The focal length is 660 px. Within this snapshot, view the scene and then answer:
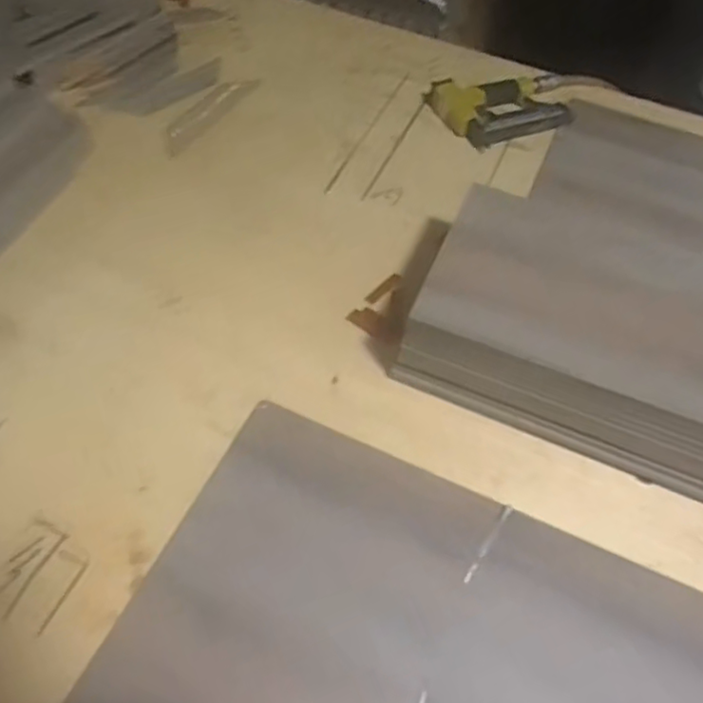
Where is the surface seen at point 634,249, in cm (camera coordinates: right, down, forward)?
(32.4, -11.7, 76.0)

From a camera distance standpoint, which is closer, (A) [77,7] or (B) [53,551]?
(B) [53,551]

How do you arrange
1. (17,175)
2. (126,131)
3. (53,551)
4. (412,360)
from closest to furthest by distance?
(53,551), (412,360), (17,175), (126,131)

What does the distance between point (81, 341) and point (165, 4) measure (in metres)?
0.799

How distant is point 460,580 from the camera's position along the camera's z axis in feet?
2.048

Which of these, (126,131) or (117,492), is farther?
(126,131)

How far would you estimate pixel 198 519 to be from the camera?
2.121 feet

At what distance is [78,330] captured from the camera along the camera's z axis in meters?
0.761

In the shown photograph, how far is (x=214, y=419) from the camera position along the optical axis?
71.0cm

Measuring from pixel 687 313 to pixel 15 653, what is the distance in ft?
2.431

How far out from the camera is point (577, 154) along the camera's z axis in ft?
3.465

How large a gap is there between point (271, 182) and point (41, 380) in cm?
42.8

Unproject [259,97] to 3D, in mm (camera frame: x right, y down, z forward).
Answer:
(-150, -417, 1089)

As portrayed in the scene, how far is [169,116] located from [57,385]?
0.489m

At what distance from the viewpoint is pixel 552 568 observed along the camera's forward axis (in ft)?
2.103

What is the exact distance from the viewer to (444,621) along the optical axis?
601 mm

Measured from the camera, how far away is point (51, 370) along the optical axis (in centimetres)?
73.4

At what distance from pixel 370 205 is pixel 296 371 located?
310 millimetres

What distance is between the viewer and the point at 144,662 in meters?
0.562

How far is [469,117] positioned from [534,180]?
0.475ft

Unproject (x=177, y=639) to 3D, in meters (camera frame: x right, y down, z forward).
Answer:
(-0.150, 0.248, 0.570)

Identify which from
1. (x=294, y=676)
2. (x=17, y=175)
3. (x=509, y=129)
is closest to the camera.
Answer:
(x=294, y=676)

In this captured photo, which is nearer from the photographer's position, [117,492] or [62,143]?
[117,492]
